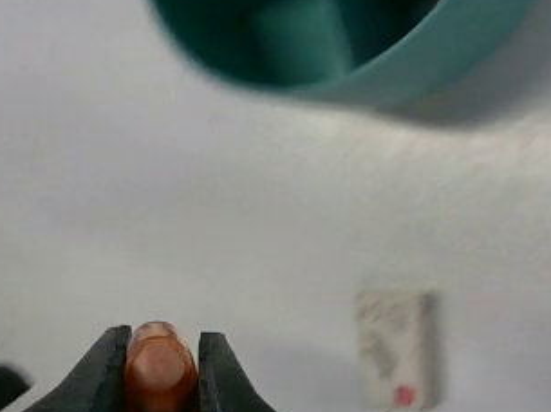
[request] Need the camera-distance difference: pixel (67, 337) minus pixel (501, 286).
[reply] 5.7 in.
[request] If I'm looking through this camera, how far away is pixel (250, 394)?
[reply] 4.1 in.
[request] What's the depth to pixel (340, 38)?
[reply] 9.6 in.
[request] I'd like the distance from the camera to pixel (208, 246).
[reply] 15.5 in.
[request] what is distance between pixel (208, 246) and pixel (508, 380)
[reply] 6.6 in.
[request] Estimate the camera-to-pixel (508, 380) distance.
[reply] 12.2 in.
